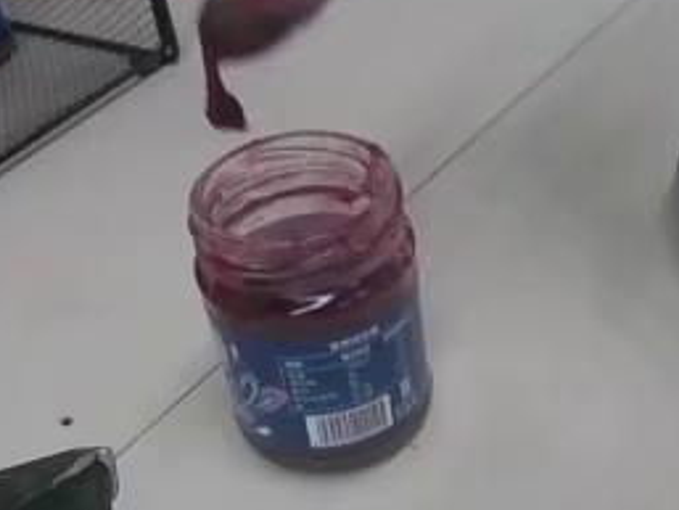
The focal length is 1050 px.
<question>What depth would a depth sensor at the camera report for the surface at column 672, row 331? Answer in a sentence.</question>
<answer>That's 13 in.</answer>
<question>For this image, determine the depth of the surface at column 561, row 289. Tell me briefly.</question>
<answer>Maybe 14 in.</answer>
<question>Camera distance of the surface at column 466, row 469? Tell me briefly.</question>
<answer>About 12 in.</answer>
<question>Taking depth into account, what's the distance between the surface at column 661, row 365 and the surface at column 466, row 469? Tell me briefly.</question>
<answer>Roughly 3 in.</answer>
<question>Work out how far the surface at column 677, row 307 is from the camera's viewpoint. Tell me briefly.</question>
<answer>13 in.</answer>
